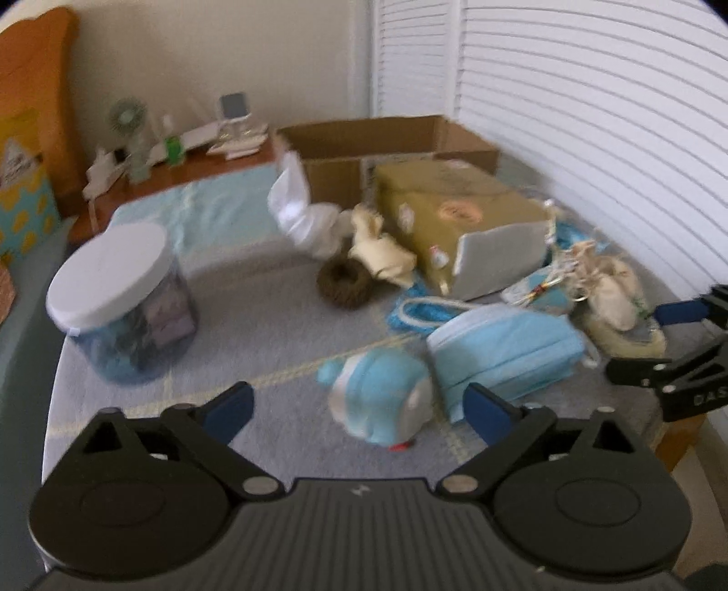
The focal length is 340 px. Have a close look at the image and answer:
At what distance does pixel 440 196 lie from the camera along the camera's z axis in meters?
0.23

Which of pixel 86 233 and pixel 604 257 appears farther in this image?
pixel 86 233

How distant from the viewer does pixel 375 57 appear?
783 mm

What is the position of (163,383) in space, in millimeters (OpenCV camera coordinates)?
(-125, 50, 187)

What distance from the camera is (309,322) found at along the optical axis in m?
0.23

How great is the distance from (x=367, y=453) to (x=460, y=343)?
0.07m

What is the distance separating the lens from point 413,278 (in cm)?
24.2

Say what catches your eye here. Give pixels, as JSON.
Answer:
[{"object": "lidded clear jar", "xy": [123, 305]}]

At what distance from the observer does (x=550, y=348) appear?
0.512 ft

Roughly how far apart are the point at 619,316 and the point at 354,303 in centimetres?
18.9

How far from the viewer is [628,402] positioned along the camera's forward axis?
0.533 ft

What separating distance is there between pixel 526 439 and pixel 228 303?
0.720 ft

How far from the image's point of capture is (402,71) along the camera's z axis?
698 millimetres

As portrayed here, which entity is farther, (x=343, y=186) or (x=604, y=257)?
(x=343, y=186)

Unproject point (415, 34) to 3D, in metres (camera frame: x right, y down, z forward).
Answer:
(0.127, -0.621, 0.586)

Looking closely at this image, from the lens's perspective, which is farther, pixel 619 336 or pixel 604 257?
pixel 604 257

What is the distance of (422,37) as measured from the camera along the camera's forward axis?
569 millimetres

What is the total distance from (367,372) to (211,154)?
76.5 cm
